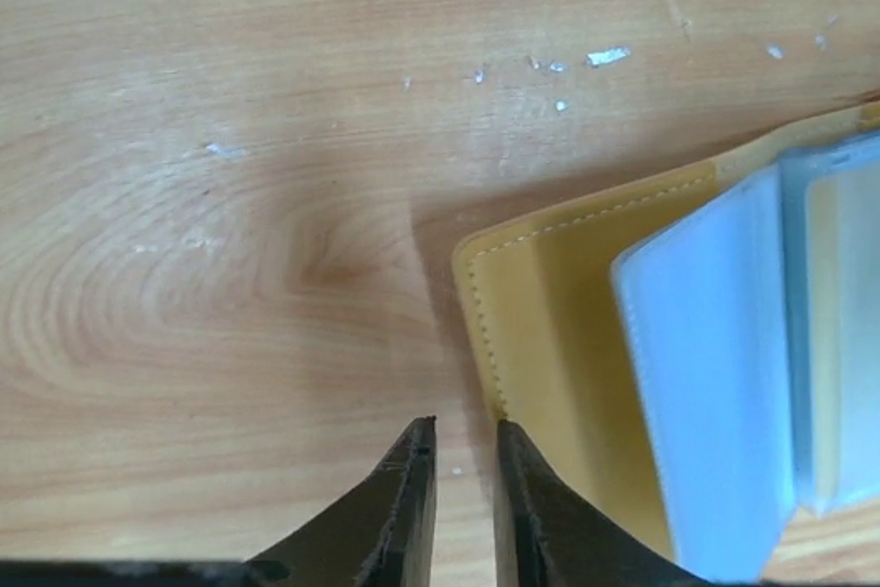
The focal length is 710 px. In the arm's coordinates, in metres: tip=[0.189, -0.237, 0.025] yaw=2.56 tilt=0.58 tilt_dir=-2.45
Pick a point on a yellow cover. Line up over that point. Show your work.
Yellow cover: at (532, 265)
Where the gripper would land: (447, 397)
Error right in the picture: about 0.016 m
Error up in the picture: about 0.033 m
Picture right, in the arm's axes = (cos(yaw), sin(yaw)) = (cos(2.56), sin(2.56)) = (-0.836, 0.549)
Picture up, in the arm's axes = (-sin(yaw), cos(yaw)) = (-0.549, -0.836)
Move = error right * picture right + error up * picture up = 0.016 * (-0.836, 0.549) + 0.033 * (-0.549, -0.836) = (-0.031, -0.019) m
New position = tip + move = (0.189, -0.237) + (-0.031, -0.019) = (0.158, -0.256) m
Distance to move = sqrt((-0.031)^2 + (-0.019)^2) = 0.036 m
Lined up before the move (within 0.02 m)? 0.036 >= 0.02, so no
